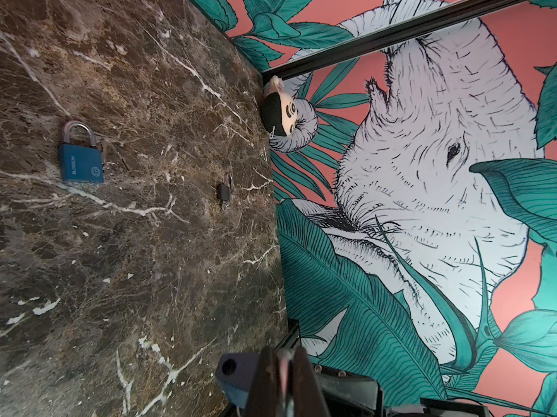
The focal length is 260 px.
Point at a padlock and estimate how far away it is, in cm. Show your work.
Location: (80, 159)
Opposite edges: (77, 121), (82, 181)
Size in the image = sqrt((82 - 77)^2 + (181 - 121)^2) = 60 px
True size: about 6.4 cm
Distance = focal length * true size / size in the image = 260 * 6.4 / 60 = 27.7 cm
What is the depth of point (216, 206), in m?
0.503
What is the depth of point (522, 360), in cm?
61.6
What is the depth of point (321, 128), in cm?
78.9
